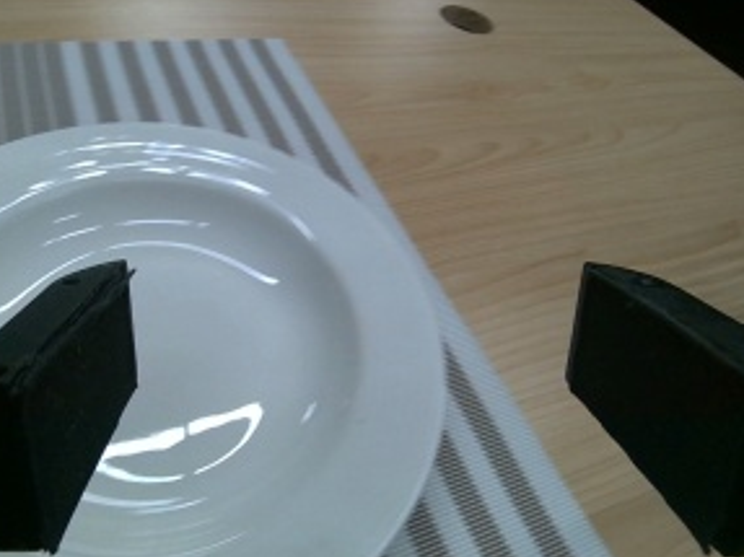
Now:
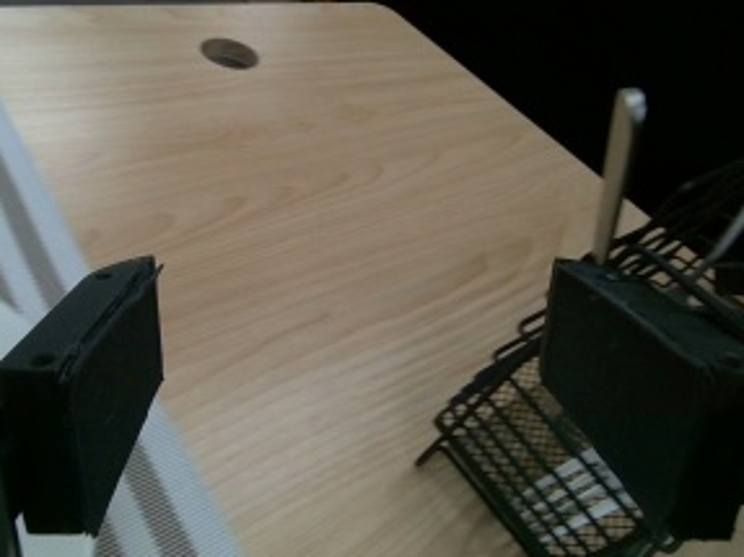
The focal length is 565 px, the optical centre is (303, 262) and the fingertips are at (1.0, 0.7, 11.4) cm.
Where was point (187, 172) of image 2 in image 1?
[444, 116]
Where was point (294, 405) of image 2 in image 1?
[563, 321]
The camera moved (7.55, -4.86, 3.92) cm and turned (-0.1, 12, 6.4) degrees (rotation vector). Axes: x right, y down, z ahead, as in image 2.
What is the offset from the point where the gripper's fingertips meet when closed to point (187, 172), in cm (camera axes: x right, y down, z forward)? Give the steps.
Match in image 1: (444, 116)
Lens distortion: small
Corrected for the turn = (444, 116) rotated by (0.1, -12, -6.4) degrees = (307, 111)
Shift in x = 307 - 187 = 120 px
Pixels from centre = 307 - 303 = 4 px
Depth = (focal length * move right - pixels from centre * move ahead) / shift = (565 * 7.55 - 4 * 3.92) / 120 = (4265.75 - 15.68) / 120 = 4250.07 / 120 = 35.4 cm
Right of the camera = (x - centre x) * depth / focal length = (187 - 303) * 35.4 / 565 = -7.3 cm
Down from the camera = (y - centre y) * depth / focal length = (172 - 262) * 35.4 / 565 = -5.6 cm
Offset = (right, down, depth) - fingertips = (-7.3, -5.6, 35.4) - (1.0, 0.7, 11.4) = (-8.3, -6.3, 24.0) cm
Between the fingers? no
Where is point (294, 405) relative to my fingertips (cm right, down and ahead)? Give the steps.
Match in image 1: (563, 321)
Lens distortion: small
Corrected for the turn = (563, 321) rotated by (0.1, -12, -6.4) degrees = (435, 295)
Shift in x = 435 - 294 = 141 px
Pixels from centre = 435 - 303 = 132 px
Depth = (focal length * move right - pixels from centre * move ahead) / shift = (565 * 7.55 - 132 * 3.92) / 141 = (4265.75 - 517.44) / 141 = 3748.31 / 141 = 26.6 cm
Right of the camera = (x - centre x) * depth / focal length = (294 - 303) * 26.6 / 565 = -0.4 cm
Down from the camera = (y - centre y) * depth / focal length = (405 - 262) * 26.6 / 565 = 6.7 cm
Offset = (right, down, depth) - fingertips = (-0.4, 6.7, 26.6) - (1.0, 0.7, 11.4) = (-1.4, 6.0, 15.2) cm
Between the fingers? no
